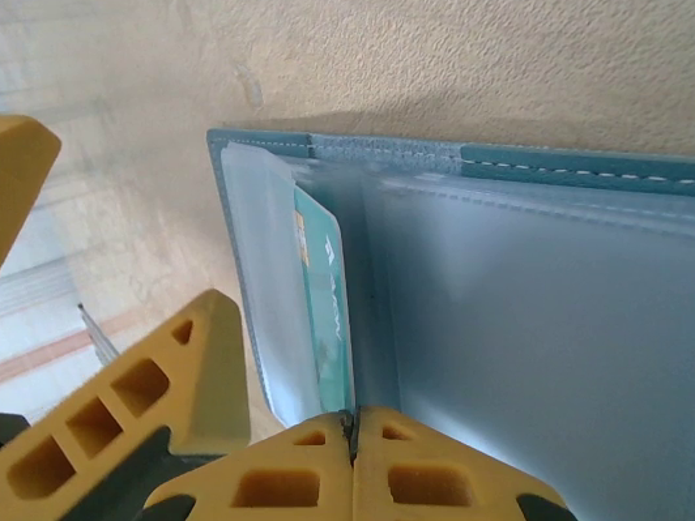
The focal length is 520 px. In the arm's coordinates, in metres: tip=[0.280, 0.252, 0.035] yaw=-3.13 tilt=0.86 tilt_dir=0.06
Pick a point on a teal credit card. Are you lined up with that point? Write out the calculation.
Teal credit card: pixel (328, 311)
Going straight down, the gripper lands at: (444, 376)
Gap right in the image ≈ -0.018 m
Gap up in the image ≈ 0.014 m
Image right, in the arm's axes = (cos(yaw), sin(yaw)) = (cos(-3.13), sin(-3.13)) = (-1.000, -0.012)
Image up, in the arm's axes = (-sin(yaw), cos(yaw)) = (0.012, -1.000)
Move = gap right × image right + gap up × image up = -0.018 × (-1.000, -0.012) + 0.014 × (0.012, -1.000) = (0.018, -0.014) m
New position = tip + move = (0.280, 0.252) + (0.018, -0.014) = (0.298, 0.238) m
Length of the move = √(0.018² + (-0.014)²) = 0.023 m
Lined up (within 0.02 m)? 0.023 ≥ 0.02, so no
